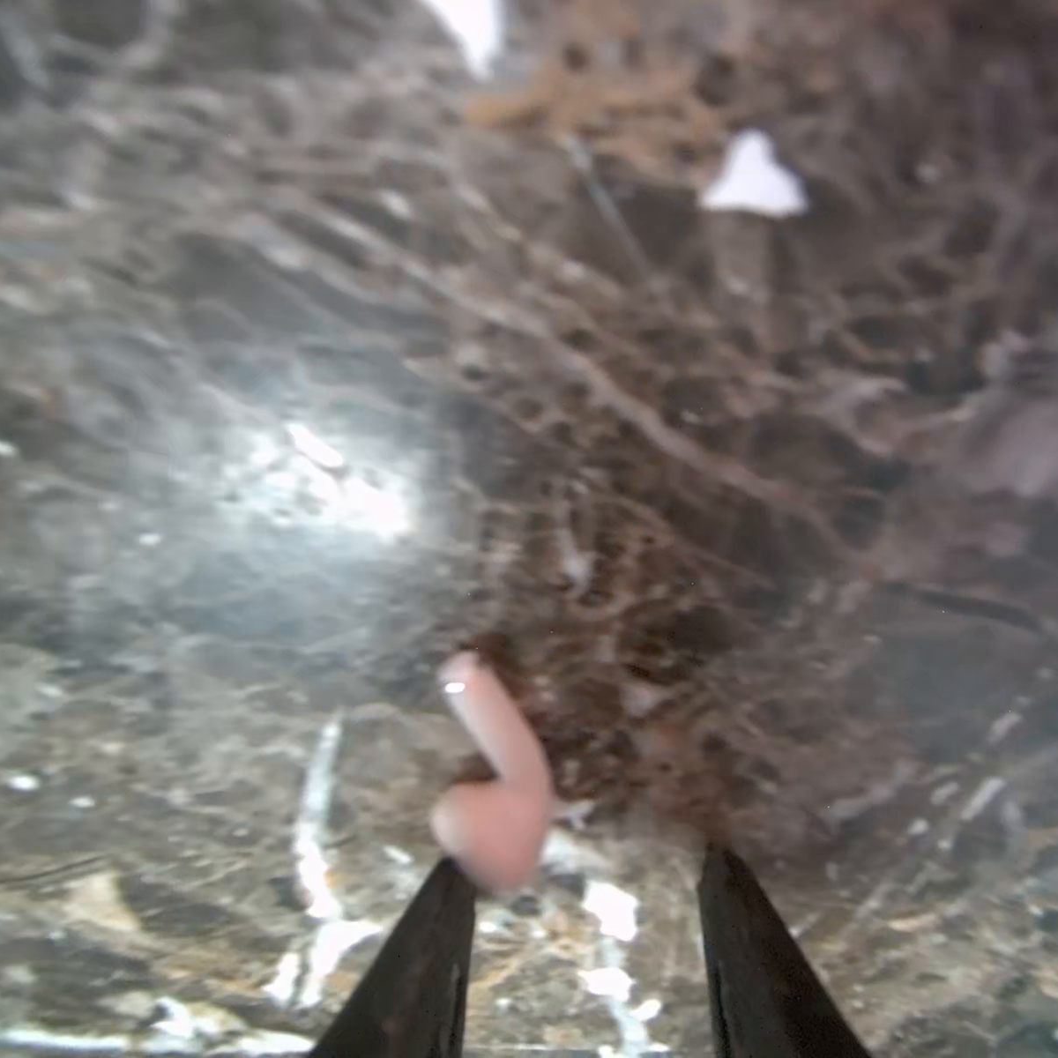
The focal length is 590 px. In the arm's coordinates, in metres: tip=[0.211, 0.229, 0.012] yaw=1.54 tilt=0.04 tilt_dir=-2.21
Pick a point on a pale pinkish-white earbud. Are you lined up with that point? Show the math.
Pale pinkish-white earbud: pixel (488, 817)
Where the gripper would land: (577, 875)
Offset right in the image ≈ -0.013 m
Offset up in the image ≈ 0.016 m
Image right, in the arm's axes = (cos(yaw), sin(yaw)) = (cos(1.54), sin(1.54)) = (0.031, 1.000)
Image up, in the arm's axes = (-sin(yaw), cos(yaw)) = (-1.000, 0.031)
Move = offset right · image right + offset up · image up = -0.013 · (0.031, 1.000) + 0.016 · (-1.000, 0.031) = (-0.016, -0.013) m
Goal = tip + move = (0.211, 0.229) + (-0.016, -0.013) = (0.195, 0.216) m
Distance to move = √((-0.016)² + (-0.013)²) = 0.021 m
Lined up (within 0.02 m)? 0.021 ≥ 0.02, so no
